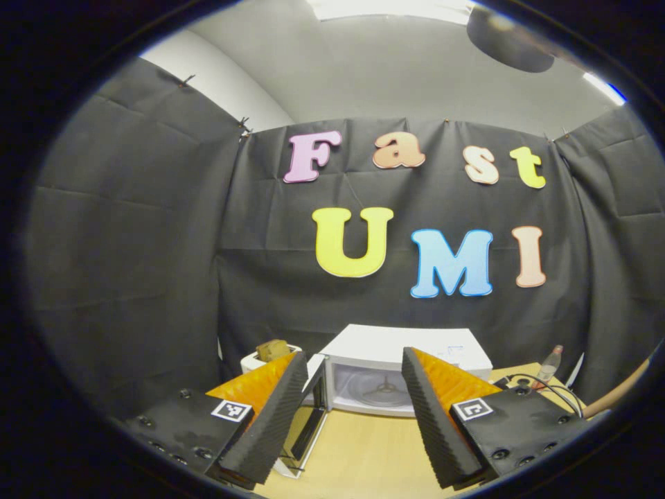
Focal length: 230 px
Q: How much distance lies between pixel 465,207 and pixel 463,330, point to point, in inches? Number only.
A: 23.8
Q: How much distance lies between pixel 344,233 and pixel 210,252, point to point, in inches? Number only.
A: 26.7
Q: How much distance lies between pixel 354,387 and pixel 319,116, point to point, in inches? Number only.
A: 124.3
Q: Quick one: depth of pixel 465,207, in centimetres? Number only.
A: 84.8
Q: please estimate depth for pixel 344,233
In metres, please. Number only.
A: 0.961
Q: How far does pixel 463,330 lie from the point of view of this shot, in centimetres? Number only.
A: 63.0
